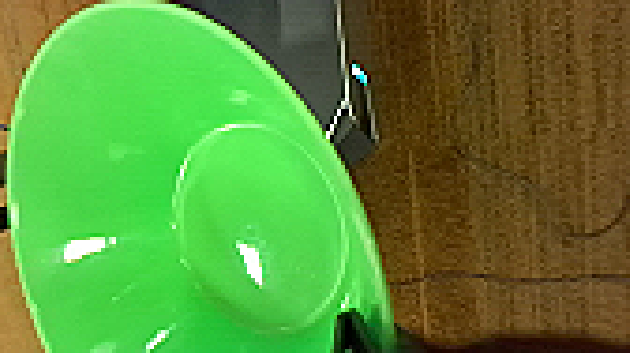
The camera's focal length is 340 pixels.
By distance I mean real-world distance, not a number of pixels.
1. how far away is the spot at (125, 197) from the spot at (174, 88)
2.6 inches
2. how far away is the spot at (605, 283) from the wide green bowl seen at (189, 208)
31.8 inches
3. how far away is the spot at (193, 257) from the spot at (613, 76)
30.3 inches
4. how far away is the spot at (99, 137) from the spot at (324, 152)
4.8 inches
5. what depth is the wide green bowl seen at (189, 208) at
7.2 inches
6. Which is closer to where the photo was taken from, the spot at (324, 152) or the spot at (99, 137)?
the spot at (324, 152)
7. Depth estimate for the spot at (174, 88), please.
6.2 inches
